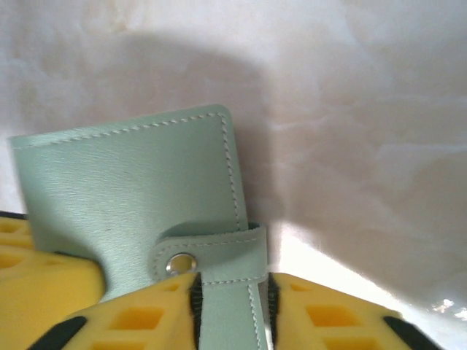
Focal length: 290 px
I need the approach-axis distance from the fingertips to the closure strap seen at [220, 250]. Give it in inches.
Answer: 0.4 inches.
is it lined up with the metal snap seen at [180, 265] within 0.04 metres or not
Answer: Yes.
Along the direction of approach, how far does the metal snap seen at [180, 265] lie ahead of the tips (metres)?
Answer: 0.008 metres.
